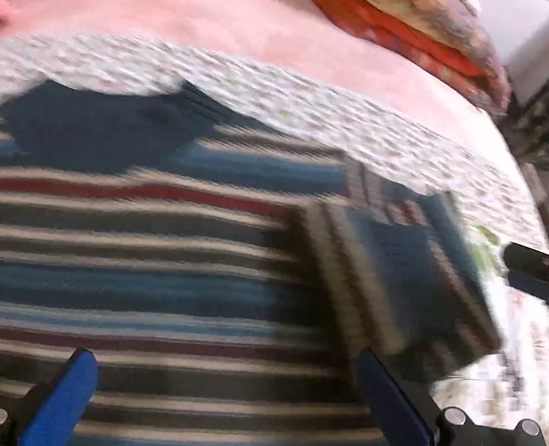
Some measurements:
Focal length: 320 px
Q: Report the depth value at the sleeve located at (x=395, y=277). I need it in mm. Number only.
A: 205
Q: How much further away from here is the striped shirt located at (x=103, y=297) than the spot at pixel (x=96, y=427), in mm? Number only.
A: 36
Q: depth from camera for the floral bedspread located at (x=329, y=108)
I need it in mm. Number only.
A: 353
Q: I'm checking: the spot at pixel (x=476, y=112) further than 1000 mm from the camera?
A: no
